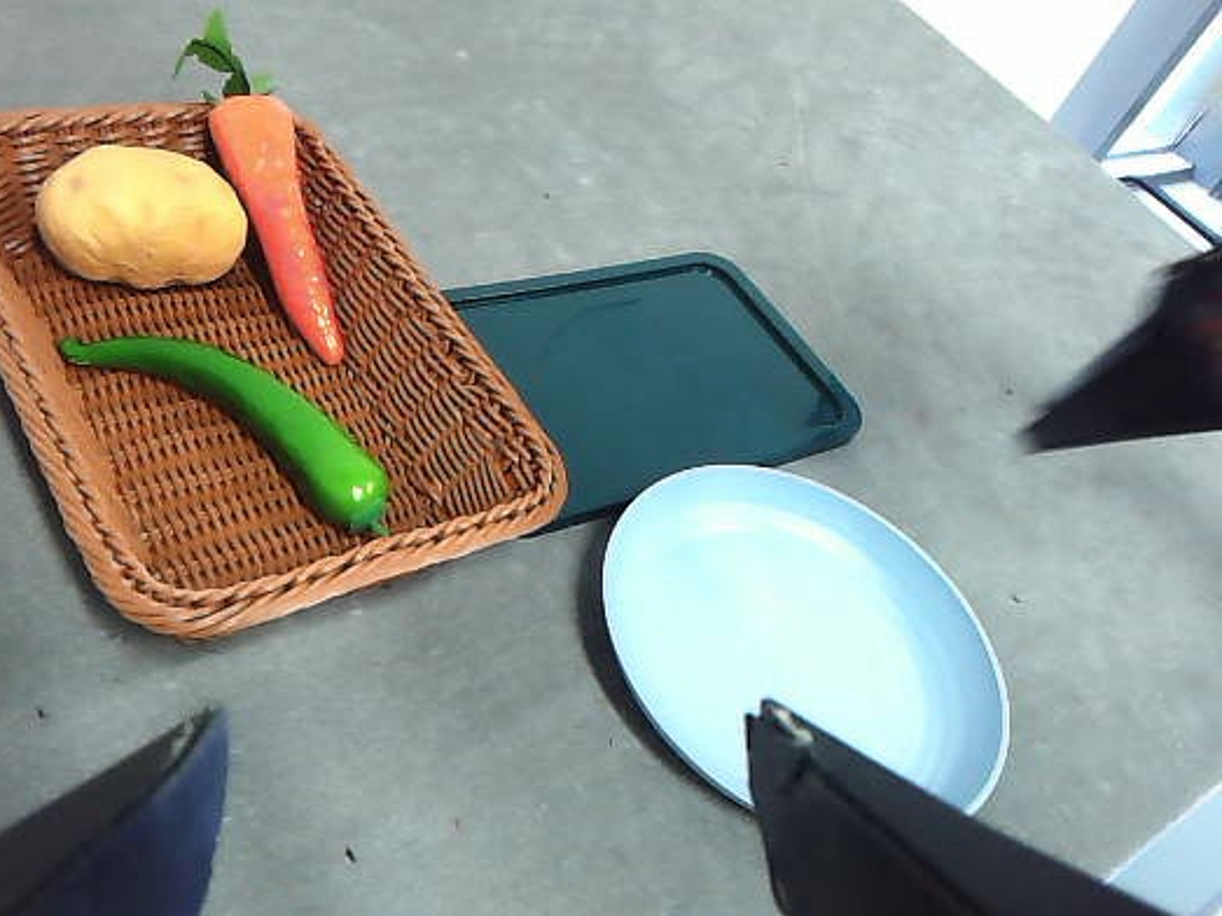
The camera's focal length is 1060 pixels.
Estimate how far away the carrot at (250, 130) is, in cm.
50.0
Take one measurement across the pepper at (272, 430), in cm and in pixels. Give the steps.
Actual size ≈ 14.1 cm
Edges: (120, 337), (387, 501)
Apparent size = √((387 - 120)² + (501 - 337)²) = 313 px
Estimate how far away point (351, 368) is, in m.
0.509
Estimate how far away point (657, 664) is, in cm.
47.1
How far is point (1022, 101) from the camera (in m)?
0.987
